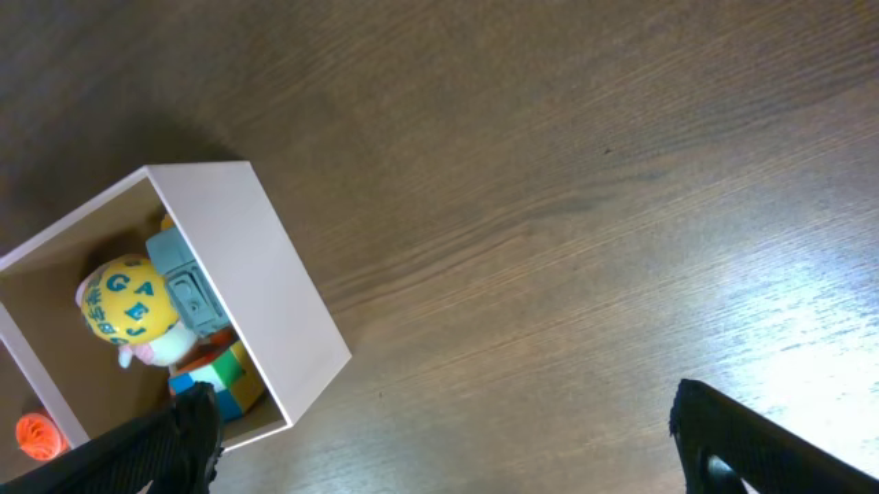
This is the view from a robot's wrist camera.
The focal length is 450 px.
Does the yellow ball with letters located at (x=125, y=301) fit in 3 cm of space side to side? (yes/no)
no
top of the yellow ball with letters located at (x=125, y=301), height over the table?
8.9 cm
